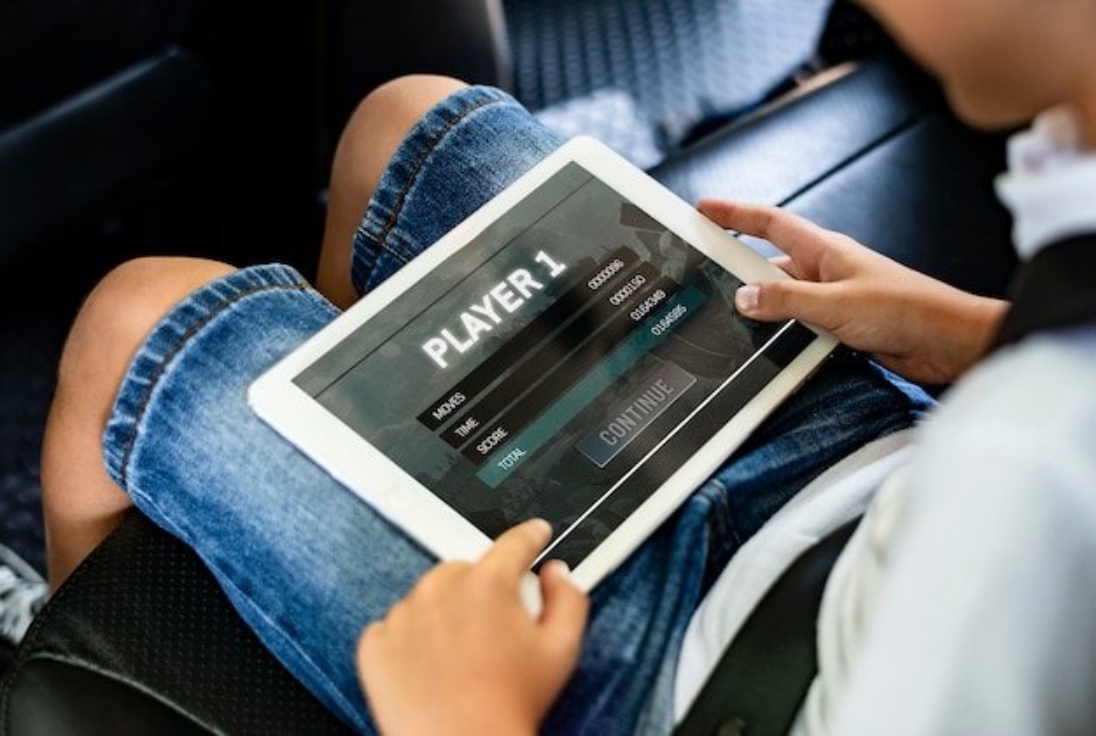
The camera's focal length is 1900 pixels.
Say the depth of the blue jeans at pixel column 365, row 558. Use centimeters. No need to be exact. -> I'd estimate 72 cm.
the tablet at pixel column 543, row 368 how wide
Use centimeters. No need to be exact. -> Something like 17 cm.
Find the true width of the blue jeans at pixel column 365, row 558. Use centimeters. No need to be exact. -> Something like 31 cm.
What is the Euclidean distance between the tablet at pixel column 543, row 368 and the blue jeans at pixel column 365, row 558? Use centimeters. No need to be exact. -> I get 10 cm.
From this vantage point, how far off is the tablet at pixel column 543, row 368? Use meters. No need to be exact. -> About 0.75 m from the camera.
